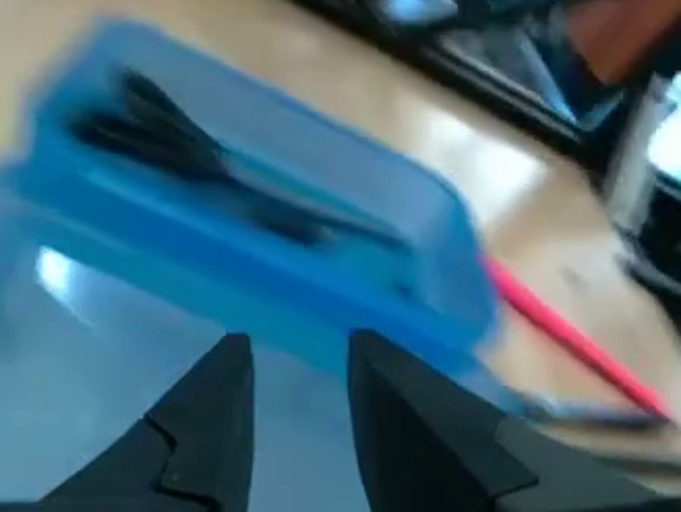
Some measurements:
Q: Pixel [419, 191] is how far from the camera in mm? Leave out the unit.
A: 401
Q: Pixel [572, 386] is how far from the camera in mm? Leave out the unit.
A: 390
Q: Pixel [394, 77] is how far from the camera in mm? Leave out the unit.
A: 638
